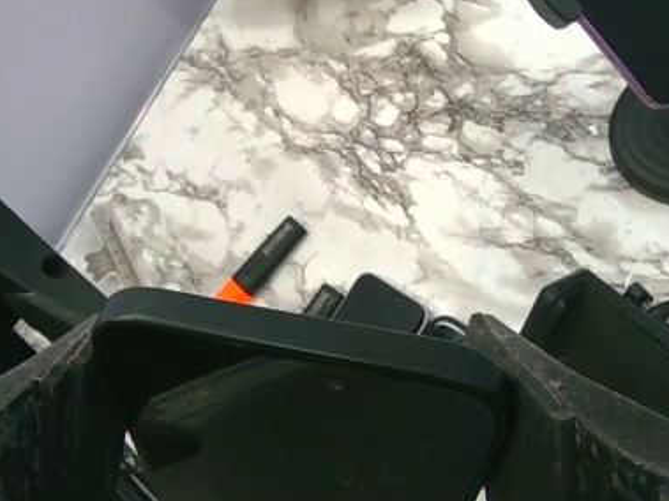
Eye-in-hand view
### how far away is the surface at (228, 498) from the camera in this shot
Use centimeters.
13.6

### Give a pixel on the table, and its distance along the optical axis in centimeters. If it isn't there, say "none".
(463, 131), 54.6 cm

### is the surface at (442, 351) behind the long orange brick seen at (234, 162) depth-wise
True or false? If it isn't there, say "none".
none

